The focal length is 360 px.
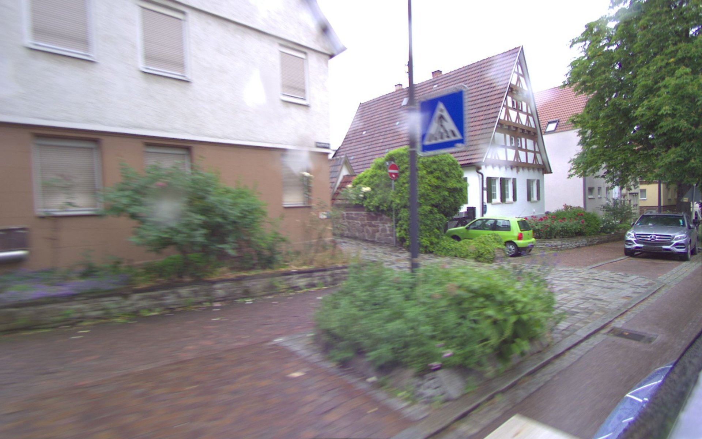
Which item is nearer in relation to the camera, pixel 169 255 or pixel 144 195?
pixel 144 195

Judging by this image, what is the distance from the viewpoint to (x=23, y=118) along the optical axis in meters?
5.75

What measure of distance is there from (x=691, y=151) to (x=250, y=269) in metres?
18.6

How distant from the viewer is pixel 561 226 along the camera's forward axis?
1815 centimetres

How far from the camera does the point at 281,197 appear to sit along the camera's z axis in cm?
921

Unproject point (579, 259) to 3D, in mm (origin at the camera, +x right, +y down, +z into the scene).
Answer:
(8130, 1488, 12666)

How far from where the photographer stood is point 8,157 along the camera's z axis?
18.7 feet

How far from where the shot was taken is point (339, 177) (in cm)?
1774

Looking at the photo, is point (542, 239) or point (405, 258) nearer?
point (405, 258)

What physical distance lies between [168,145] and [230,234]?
7.45ft

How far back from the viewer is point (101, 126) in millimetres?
6499

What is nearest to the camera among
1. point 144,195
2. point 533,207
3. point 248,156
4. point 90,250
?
point 144,195

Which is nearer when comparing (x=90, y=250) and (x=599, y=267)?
(x=90, y=250)

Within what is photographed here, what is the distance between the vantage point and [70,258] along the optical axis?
6.21 m

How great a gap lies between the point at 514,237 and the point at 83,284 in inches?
520

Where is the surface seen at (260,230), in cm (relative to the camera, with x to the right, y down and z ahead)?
(-172, 30, 726)

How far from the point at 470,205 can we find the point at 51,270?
16763mm

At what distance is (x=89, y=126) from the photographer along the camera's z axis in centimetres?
638

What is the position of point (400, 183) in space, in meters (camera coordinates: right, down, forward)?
(2.06, -1.19, 13.88)

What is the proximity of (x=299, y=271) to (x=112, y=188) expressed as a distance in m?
3.44

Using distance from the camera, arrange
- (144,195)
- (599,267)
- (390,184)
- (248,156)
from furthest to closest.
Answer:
(390,184)
(599,267)
(248,156)
(144,195)

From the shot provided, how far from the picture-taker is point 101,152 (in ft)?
21.6

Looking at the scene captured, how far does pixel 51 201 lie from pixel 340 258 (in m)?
5.51
